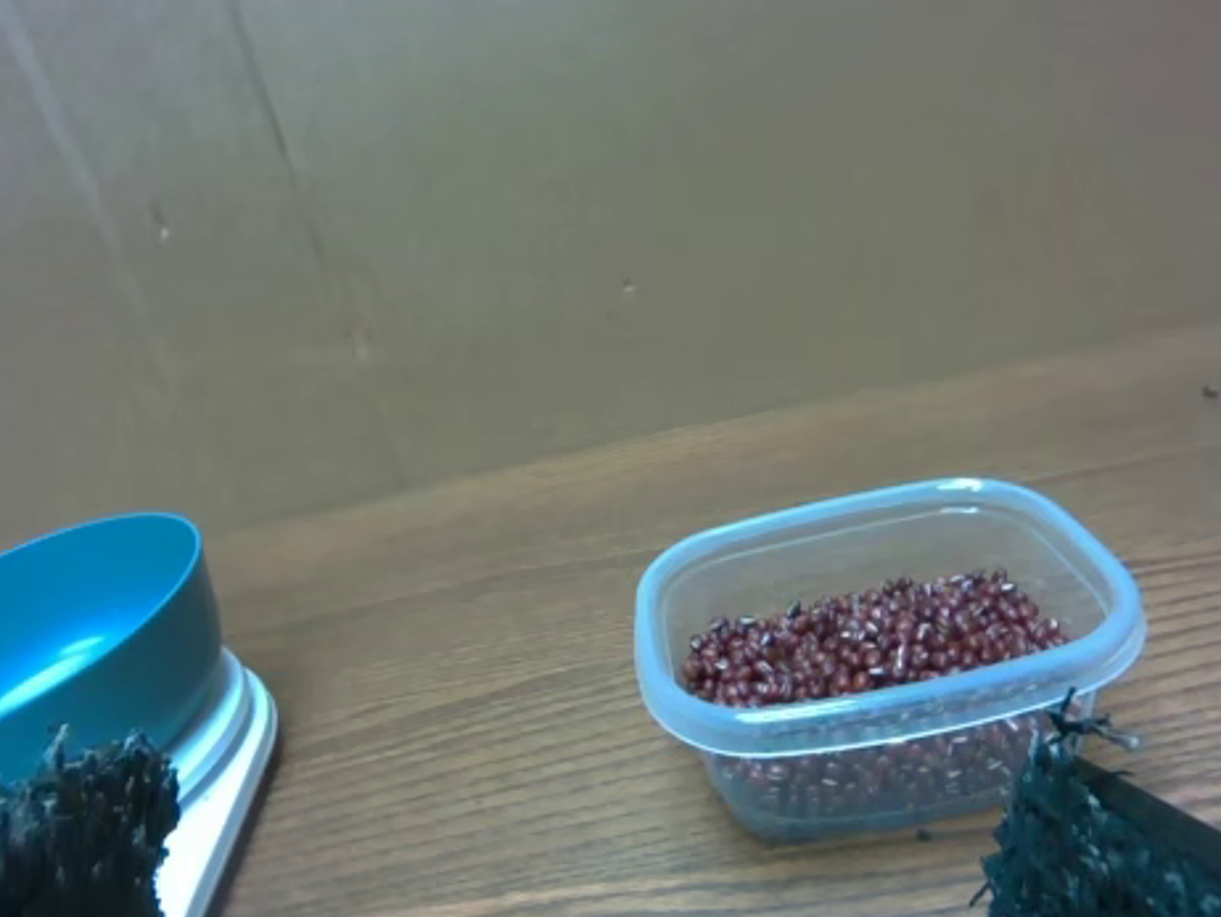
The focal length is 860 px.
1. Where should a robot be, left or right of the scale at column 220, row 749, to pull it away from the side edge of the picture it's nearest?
right
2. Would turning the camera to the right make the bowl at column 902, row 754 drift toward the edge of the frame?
no
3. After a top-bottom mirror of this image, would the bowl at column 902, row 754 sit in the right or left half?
right
